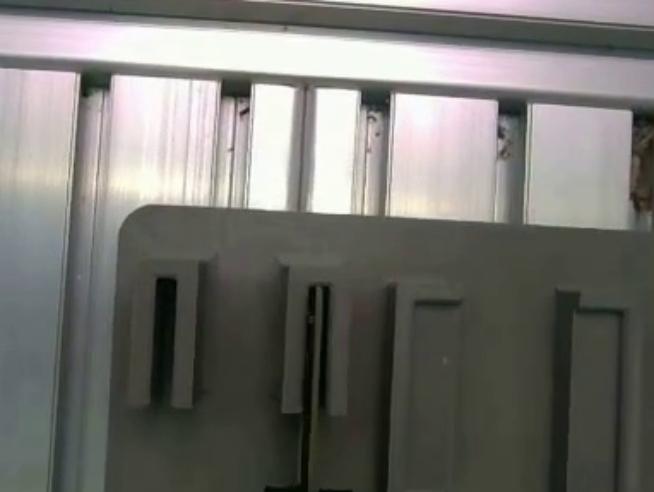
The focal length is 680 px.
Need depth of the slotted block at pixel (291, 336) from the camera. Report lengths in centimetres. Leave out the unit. 17.1
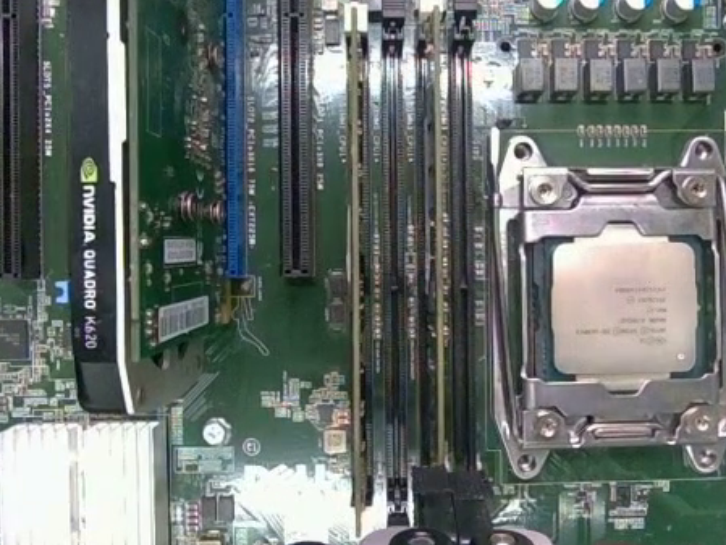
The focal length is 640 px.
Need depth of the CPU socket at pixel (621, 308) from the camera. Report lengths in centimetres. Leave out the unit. 18.3
